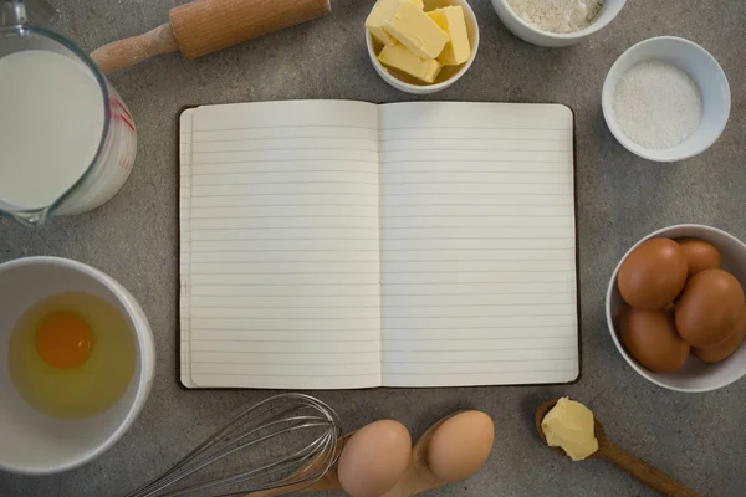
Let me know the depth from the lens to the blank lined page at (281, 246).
0.639 meters.
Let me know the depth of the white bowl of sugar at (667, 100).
0.647 meters.
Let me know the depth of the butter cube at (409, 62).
0.617 meters.
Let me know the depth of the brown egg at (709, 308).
0.583 meters.
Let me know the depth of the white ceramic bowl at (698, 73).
0.644 meters.
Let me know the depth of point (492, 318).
0.645 meters.
